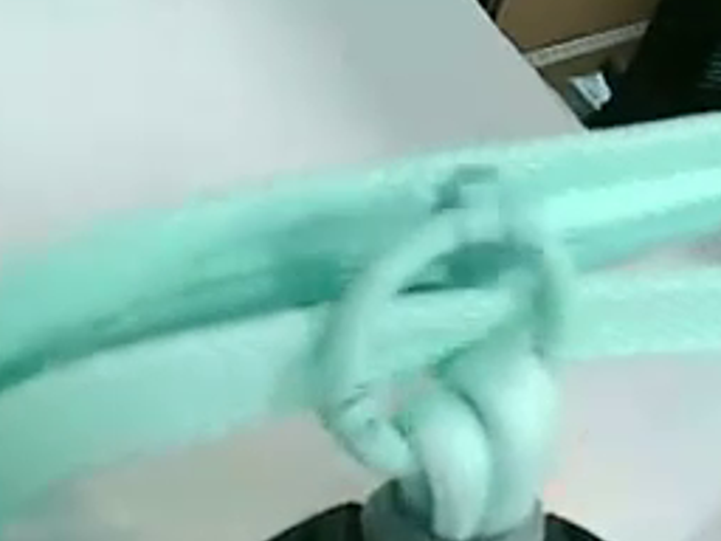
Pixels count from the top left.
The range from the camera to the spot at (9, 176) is 0.355 meters.
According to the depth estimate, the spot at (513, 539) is 0.119 meters from the camera.
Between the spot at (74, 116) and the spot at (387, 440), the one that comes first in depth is the spot at (387, 440).
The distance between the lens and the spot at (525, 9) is 1.465 meters.
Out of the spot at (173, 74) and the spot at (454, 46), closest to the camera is the spot at (173, 74).
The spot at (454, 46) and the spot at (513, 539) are 0.361 meters apart.
